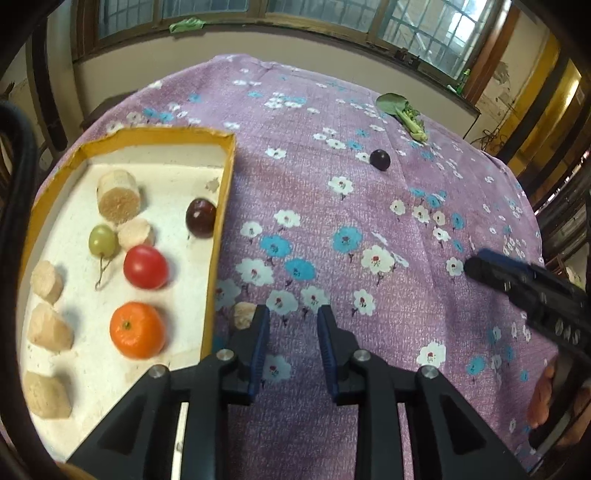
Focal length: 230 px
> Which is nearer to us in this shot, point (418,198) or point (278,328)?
The nearer one is point (278,328).
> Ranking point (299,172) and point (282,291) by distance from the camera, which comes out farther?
The farther one is point (299,172).
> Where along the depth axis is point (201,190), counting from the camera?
It's 18.4 cm away.
